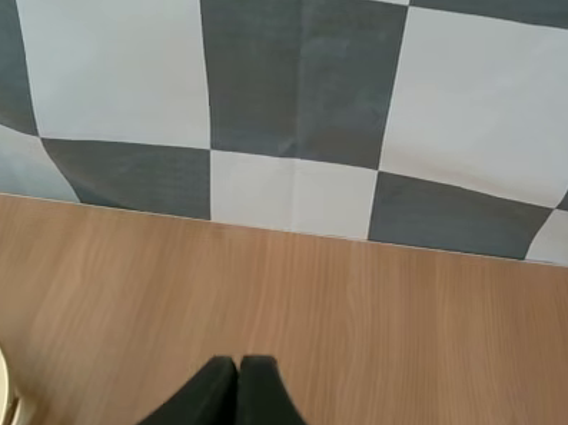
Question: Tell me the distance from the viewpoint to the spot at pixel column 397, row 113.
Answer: approximately 0.448 metres

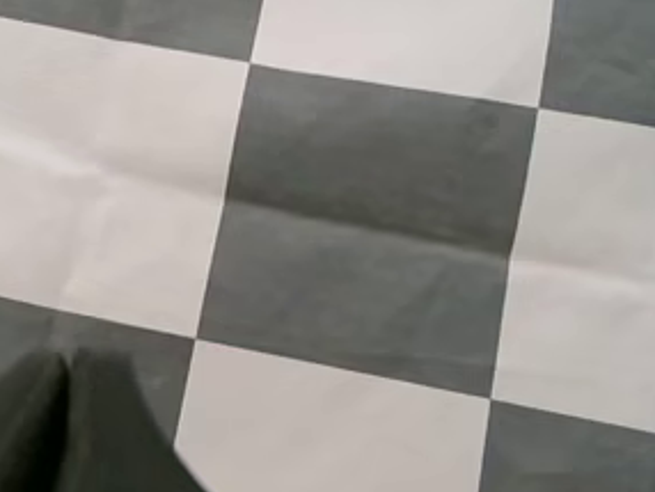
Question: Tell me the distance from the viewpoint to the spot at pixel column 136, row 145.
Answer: approximately 0.473 metres

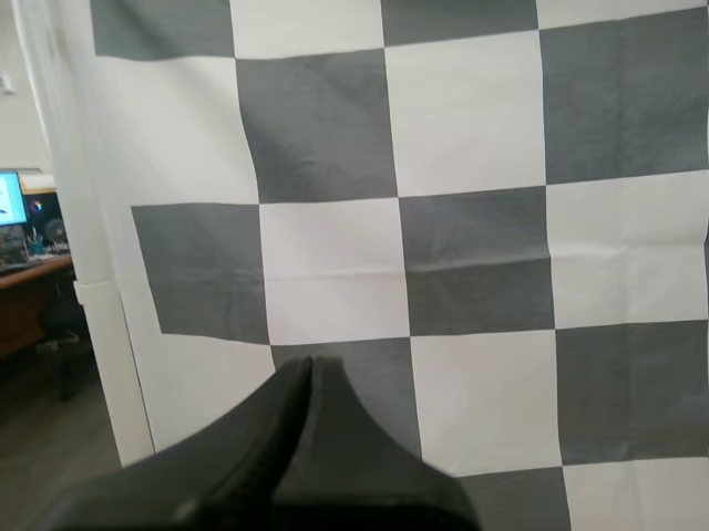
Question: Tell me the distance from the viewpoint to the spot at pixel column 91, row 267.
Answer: approximately 0.497 metres

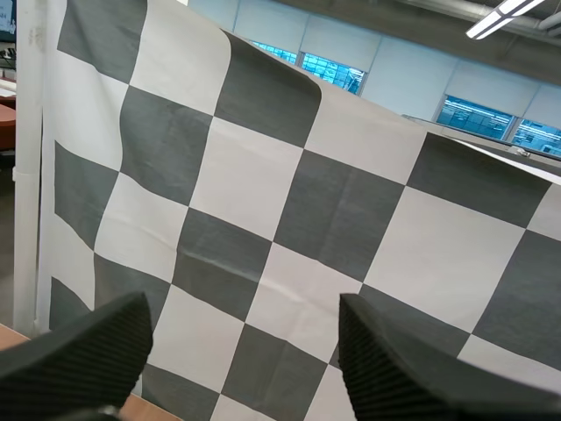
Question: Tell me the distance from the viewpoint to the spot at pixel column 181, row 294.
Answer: approximately 0.606 metres

